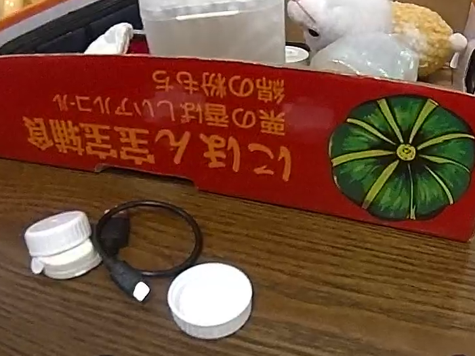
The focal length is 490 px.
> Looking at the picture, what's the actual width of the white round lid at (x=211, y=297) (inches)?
Looks like 1.2in.
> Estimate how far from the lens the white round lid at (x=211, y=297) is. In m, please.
Roughly 0.170m from the viewpoint.
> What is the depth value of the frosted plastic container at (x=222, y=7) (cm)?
Estimated at 19.0cm.
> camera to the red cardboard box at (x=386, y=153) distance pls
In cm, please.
The camera is 18.7cm from the red cardboard box at (x=386, y=153).
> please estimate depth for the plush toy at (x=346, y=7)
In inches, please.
It's 9.7in away.
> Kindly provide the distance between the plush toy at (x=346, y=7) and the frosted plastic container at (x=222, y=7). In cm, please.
Straight line: 8.8cm.
